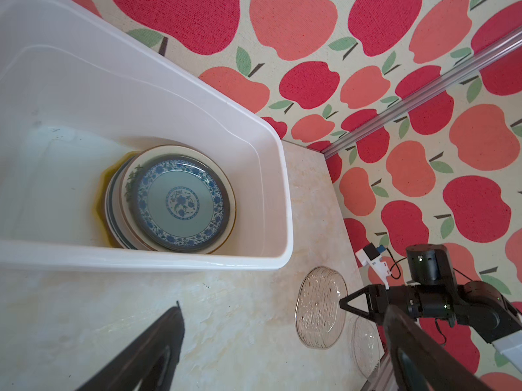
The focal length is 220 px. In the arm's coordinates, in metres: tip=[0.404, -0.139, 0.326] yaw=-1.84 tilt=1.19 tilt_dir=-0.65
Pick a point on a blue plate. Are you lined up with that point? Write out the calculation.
Blue plate: at (180, 201)
Where the gripper would land if it went straight down: (115, 337)
Error right in the picture: about 0.019 m
Error up in the picture: about 0.173 m
Picture right, in the arm's axes = (cos(yaw), sin(yaw)) = (cos(-1.84), sin(-1.84)) = (-0.266, -0.964)
Picture up, in the arm's axes = (-sin(yaw), cos(yaw)) = (0.964, -0.266)
Move = error right * picture right + error up * picture up = 0.019 * (-0.266, -0.964) + 0.173 * (0.964, -0.266) = (0.162, -0.064) m
New position = tip + move = (0.404, -0.139) + (0.162, -0.064) = (0.566, -0.203) m
Length of the move = sqrt(0.162^2 + (-0.064)^2) = 0.174 m
Lined up (within 0.02 m)? 0.174 >= 0.02, so no
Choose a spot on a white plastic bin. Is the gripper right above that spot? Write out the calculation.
White plastic bin: at (80, 98)
Where the gripper would land if it went straight down: (115, 337)
Error right in the picture: about -0.141 m
Error up in the picture: about 0.242 m
Picture right, in the arm's axes = (cos(yaw), sin(yaw)) = (cos(-1.84), sin(-1.84)) = (-0.266, -0.964)
Picture up, in the arm's axes = (-sin(yaw), cos(yaw)) = (0.964, -0.266)
Move = error right * picture right + error up * picture up = -0.141 * (-0.266, -0.964) + 0.242 * (0.964, -0.266) = (0.271, 0.072) m
New position = tip + move = (0.404, -0.139) + (0.271, 0.072) = (0.675, -0.067) m
Length of the move = sqrt(0.271^2 + 0.072^2) = 0.280 m
Lined up (within 0.02 m)? 0.280 >= 0.02, so no
